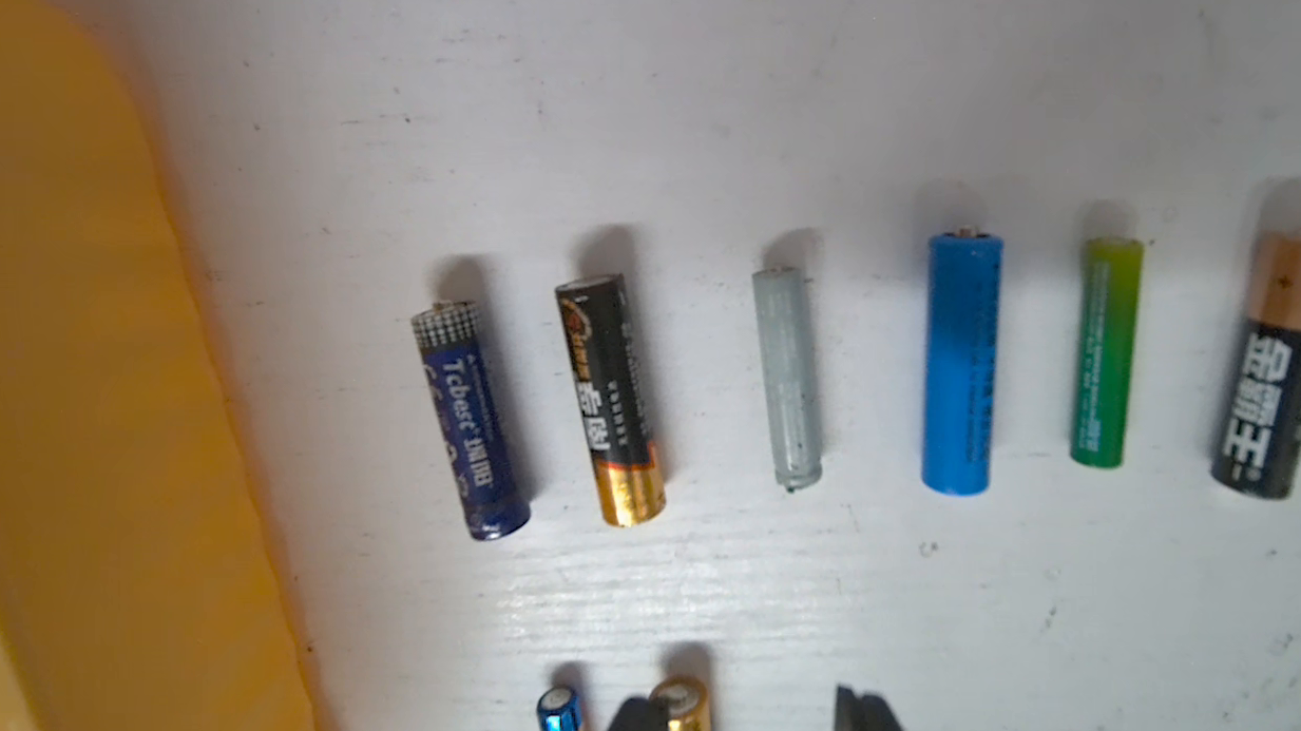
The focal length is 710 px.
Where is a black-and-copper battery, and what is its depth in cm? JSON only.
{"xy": [590, 300], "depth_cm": 13.9}
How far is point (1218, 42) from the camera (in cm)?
13.3
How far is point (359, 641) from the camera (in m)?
0.17
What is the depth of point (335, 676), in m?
0.18
